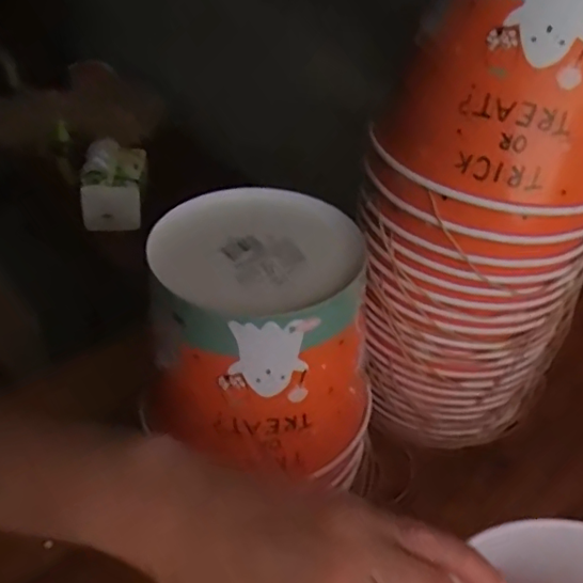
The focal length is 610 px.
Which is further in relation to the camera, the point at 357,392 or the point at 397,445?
the point at 397,445

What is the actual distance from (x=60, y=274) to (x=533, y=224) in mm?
1030

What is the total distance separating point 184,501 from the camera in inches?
9.37

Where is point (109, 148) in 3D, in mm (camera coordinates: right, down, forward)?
(-303, -237, 1021)

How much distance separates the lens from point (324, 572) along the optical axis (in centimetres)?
22.3

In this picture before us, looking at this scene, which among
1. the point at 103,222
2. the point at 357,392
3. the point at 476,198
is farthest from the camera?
the point at 103,222

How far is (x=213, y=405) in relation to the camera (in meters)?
0.36

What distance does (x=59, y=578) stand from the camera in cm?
40.7

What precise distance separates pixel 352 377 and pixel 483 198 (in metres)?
0.14

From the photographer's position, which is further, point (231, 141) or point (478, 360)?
point (231, 141)

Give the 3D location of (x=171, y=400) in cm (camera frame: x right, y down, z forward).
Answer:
(-7.4, 6.8, 38.1)

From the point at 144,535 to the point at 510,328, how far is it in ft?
0.92

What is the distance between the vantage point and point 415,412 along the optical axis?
474 millimetres

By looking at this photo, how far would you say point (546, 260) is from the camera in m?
0.39

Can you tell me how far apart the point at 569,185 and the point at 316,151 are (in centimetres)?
114.9

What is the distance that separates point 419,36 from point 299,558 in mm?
281

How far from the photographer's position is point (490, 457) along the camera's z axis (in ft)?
1.60

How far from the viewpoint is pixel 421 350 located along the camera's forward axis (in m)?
0.44

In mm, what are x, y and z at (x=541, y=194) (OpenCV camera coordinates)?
(144, -56, 351)

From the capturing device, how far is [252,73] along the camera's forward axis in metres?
1.15

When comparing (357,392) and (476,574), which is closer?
(476,574)

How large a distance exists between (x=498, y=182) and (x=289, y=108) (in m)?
1.02

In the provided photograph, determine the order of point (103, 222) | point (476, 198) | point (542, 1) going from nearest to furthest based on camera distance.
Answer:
point (542, 1) < point (476, 198) < point (103, 222)
